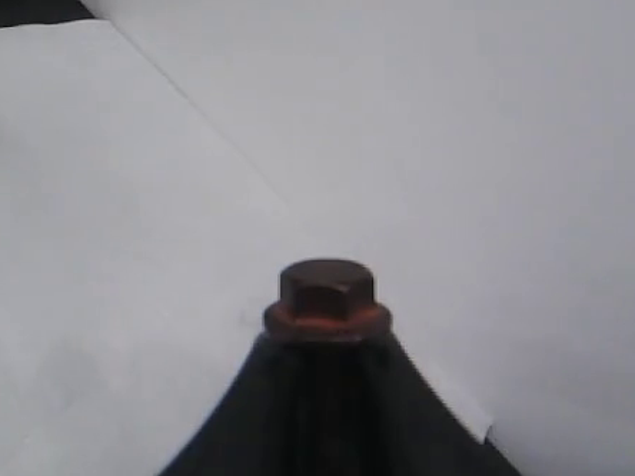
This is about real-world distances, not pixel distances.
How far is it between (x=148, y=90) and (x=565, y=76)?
0.36 m

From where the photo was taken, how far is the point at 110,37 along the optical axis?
65.9 centimetres

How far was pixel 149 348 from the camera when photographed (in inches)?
18.81

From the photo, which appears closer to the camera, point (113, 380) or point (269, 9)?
point (113, 380)

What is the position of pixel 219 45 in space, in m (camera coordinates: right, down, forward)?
(-0.089, -0.175, 0.627)

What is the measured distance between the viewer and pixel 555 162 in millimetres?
555

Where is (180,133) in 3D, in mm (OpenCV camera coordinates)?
(-125, -95, 638)

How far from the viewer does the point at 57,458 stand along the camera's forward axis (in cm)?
39.2

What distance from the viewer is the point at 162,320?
0.50 m

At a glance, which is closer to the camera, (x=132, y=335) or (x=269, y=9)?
(x=132, y=335)

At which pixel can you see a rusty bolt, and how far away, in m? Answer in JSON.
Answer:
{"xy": [326, 298], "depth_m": 0.109}

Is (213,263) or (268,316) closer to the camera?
(268,316)

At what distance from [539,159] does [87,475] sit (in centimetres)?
39.1

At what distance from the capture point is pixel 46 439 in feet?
1.30

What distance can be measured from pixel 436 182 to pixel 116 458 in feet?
1.09

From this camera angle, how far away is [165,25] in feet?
2.10

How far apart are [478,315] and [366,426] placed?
55.2 cm

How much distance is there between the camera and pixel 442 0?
541mm
